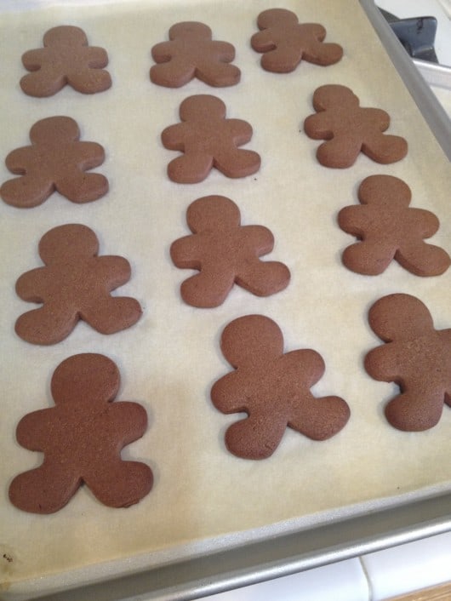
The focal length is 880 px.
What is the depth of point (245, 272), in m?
0.519
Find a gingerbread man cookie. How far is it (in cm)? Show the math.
Pixel: (82, 440)
Edges: (60, 508), (105, 357)
Apparent size = √((105 − 60)² + (508 − 357)²) = 158 px
Actual size ≈ 8.2 cm
Distance from the camera = focal length × actual size ÷ apparent size = 880 × 8.2 ÷ 158 = 45.7 cm
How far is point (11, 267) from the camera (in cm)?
52.7
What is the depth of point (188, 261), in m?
0.525
